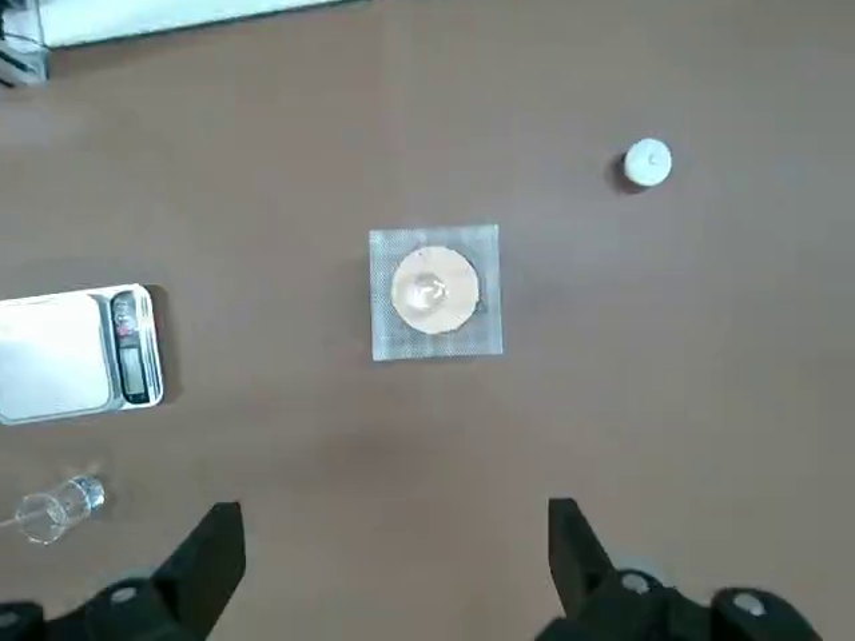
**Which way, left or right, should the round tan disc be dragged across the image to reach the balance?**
Left

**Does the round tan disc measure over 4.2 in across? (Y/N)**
N

